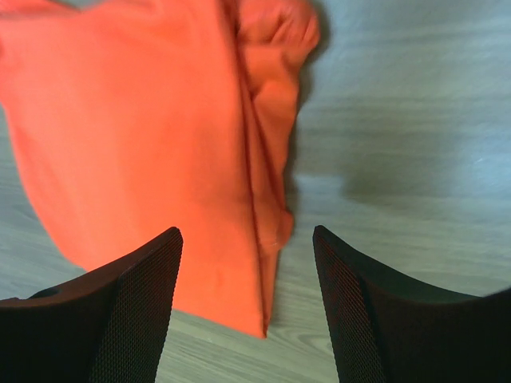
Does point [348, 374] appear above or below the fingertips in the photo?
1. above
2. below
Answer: 2
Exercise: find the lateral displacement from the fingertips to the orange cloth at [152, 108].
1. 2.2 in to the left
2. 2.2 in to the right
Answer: 1
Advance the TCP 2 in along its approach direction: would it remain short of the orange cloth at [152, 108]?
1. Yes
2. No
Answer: 1
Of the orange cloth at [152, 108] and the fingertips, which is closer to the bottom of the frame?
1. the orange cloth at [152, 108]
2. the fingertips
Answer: 2
